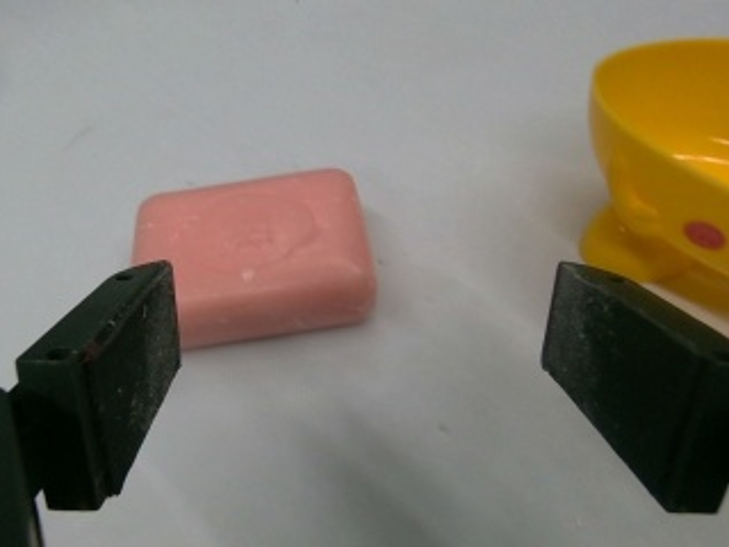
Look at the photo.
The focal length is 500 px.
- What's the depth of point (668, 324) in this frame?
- Approx. 75 millimetres.
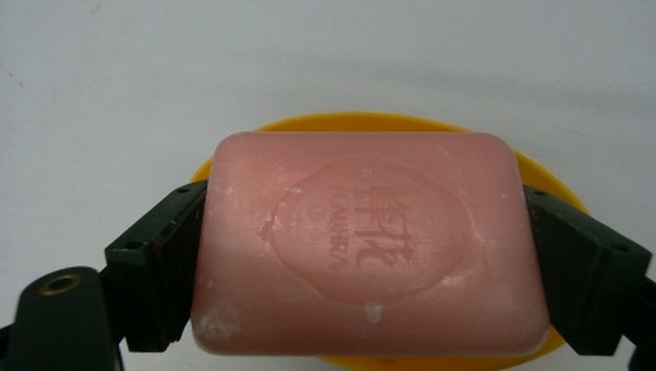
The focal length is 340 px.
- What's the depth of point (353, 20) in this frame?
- Approx. 188 millimetres.
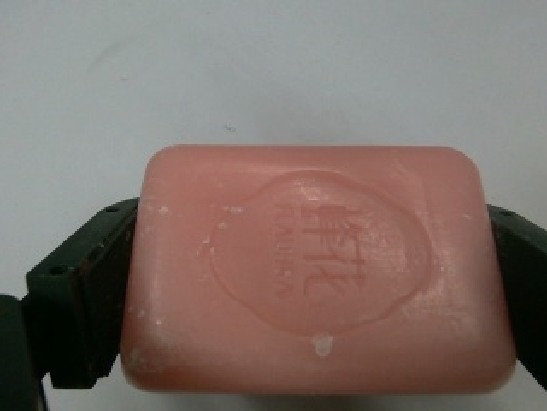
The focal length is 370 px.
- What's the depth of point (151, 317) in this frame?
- Approx. 71 millimetres.
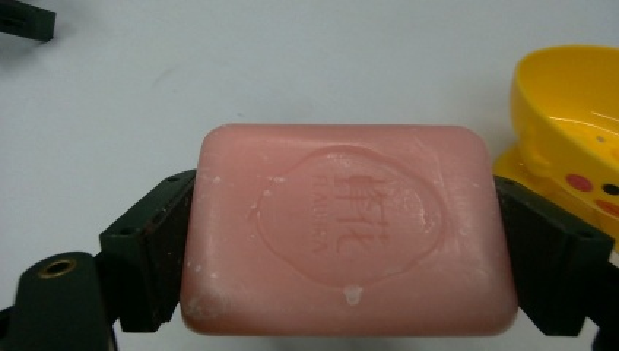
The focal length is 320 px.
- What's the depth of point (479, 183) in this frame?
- Approx. 79 millimetres.
